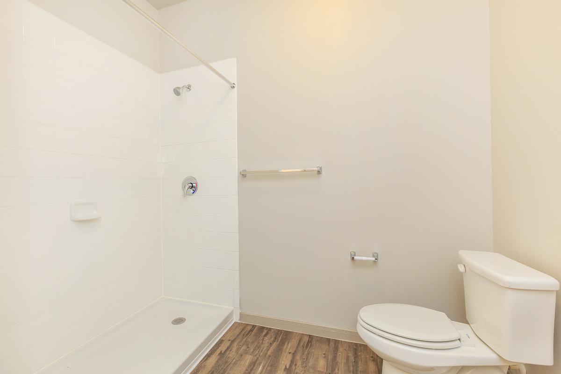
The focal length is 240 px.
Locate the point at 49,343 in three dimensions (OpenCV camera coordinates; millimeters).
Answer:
(-1286, 872, 1324)

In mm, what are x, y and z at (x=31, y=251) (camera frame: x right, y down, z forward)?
(-1310, 340, 1250)

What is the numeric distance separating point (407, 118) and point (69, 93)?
2.08m

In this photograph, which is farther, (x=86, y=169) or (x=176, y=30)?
(x=176, y=30)

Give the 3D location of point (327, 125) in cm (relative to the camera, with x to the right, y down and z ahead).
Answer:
(32, -43, 165)

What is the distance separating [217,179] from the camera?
1.94 meters

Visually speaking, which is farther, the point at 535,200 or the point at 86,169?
the point at 86,169

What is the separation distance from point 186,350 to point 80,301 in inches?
28.6

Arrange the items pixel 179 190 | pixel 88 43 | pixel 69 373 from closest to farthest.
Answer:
pixel 69 373, pixel 88 43, pixel 179 190

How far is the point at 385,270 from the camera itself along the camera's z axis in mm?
1560

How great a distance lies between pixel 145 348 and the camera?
1.51m

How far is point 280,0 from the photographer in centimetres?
173

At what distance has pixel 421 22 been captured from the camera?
4.79 ft

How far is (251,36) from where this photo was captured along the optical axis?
1813mm

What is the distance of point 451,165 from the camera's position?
144 centimetres

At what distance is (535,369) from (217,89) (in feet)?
8.19

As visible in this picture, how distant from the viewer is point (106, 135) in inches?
65.4

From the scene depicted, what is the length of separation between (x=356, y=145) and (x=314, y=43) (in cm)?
77

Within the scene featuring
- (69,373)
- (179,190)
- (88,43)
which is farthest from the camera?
(179,190)

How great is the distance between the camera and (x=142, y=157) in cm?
194

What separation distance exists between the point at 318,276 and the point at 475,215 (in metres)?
1.04

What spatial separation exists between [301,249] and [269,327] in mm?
662
